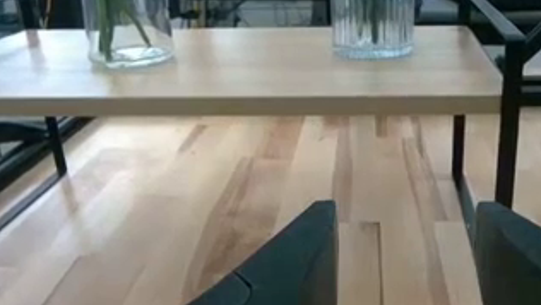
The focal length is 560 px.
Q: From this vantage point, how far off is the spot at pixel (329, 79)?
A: 34.2 cm.
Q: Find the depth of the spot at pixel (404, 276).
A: 39.7 cm.
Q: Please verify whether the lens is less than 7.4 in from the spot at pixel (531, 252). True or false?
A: True.
